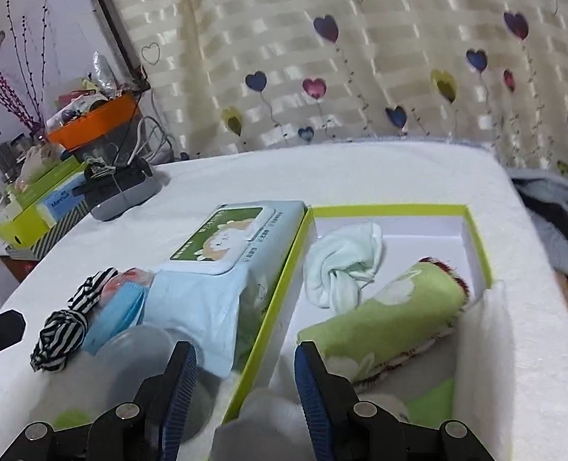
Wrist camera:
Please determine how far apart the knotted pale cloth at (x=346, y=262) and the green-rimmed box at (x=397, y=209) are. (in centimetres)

Somewhere around 9.2 centimetres.

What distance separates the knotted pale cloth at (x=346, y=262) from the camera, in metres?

Roughly 0.215 metres from the viewpoint.

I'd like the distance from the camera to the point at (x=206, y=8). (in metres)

Looks like 0.535 metres.

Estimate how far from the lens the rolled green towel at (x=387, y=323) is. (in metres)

About 0.166 metres from the camera.

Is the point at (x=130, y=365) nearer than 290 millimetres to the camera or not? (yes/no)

yes

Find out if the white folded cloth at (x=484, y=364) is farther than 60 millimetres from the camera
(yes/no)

yes

